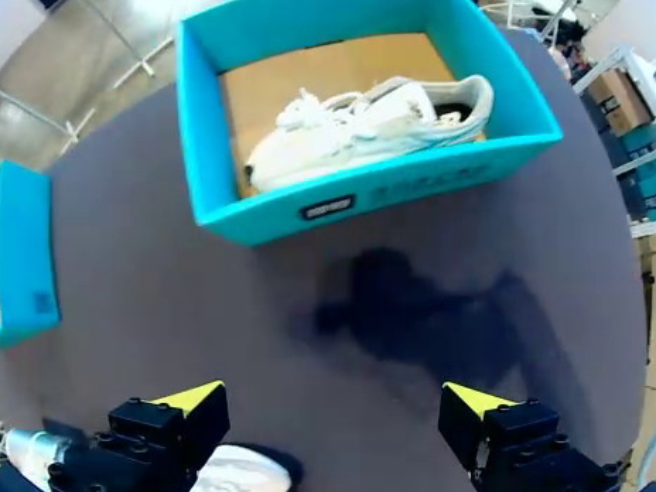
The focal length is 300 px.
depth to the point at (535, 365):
32.8cm
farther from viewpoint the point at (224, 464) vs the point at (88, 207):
the point at (88, 207)
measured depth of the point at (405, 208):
36.5cm
